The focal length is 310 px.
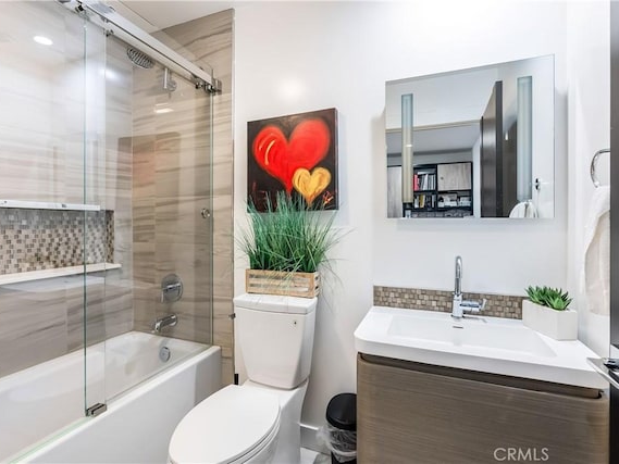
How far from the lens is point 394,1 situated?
1.56 meters

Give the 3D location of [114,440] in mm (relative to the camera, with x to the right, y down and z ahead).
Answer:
(-801, 857, 1247)

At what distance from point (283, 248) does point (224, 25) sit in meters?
1.44

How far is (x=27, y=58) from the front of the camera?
61.1 inches

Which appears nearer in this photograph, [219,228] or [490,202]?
[490,202]

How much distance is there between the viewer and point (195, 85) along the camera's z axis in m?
1.87

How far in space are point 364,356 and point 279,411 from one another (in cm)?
43

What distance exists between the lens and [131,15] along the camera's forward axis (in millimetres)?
1643

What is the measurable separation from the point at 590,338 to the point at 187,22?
2.65 m

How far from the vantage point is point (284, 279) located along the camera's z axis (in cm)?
160

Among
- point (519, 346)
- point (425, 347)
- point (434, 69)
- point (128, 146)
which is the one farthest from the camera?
point (128, 146)

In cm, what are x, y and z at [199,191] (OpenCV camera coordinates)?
(-69, -25, 193)

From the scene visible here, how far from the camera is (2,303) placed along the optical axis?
4.78 feet

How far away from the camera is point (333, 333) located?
168cm

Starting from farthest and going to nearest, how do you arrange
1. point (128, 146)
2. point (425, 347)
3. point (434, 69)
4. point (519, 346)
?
point (128, 146), point (434, 69), point (519, 346), point (425, 347)

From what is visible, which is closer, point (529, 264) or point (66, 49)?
point (529, 264)

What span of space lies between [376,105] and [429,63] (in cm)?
29

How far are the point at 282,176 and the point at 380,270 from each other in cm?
72

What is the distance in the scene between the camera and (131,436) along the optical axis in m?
1.31

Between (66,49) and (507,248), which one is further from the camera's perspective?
(66,49)

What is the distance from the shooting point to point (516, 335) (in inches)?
50.6

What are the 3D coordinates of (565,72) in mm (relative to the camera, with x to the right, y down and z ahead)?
(1054, -661, 1333)

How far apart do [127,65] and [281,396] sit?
196cm
